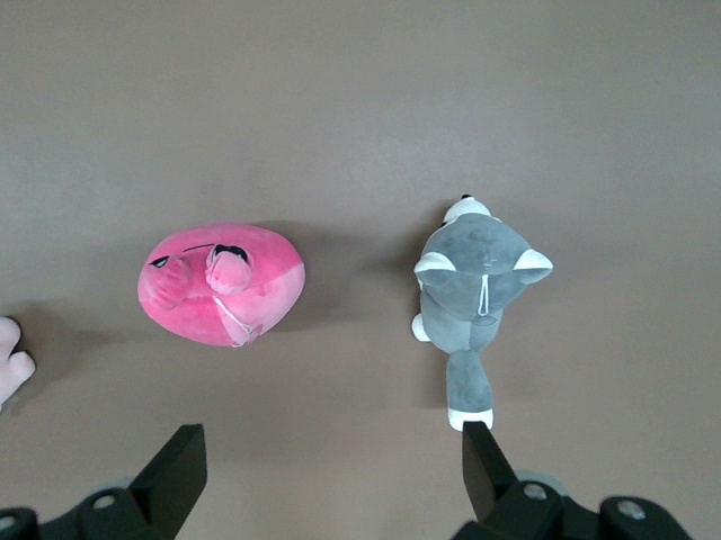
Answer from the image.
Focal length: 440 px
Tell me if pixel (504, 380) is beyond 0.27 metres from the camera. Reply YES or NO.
YES
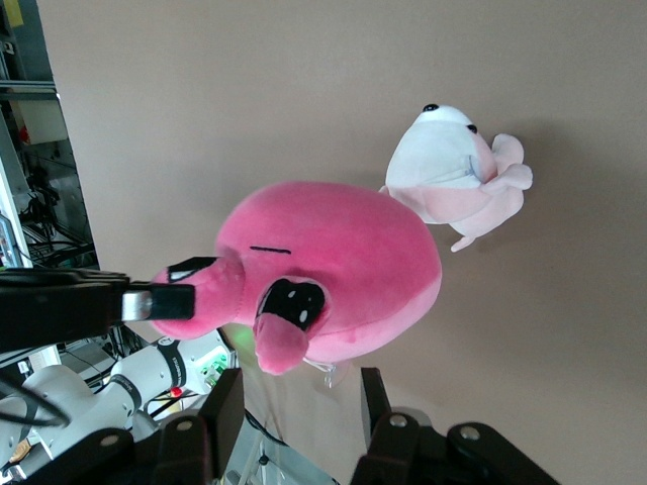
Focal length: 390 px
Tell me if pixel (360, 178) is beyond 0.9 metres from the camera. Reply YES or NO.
NO
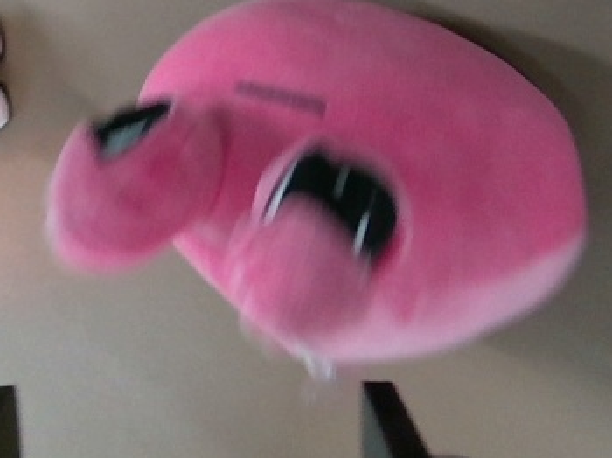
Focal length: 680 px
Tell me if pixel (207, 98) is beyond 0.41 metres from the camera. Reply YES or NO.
NO
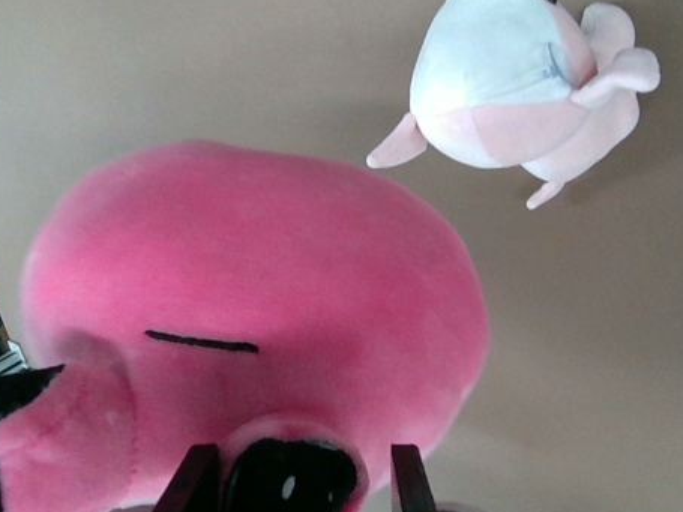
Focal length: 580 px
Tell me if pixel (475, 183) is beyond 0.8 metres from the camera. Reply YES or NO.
NO
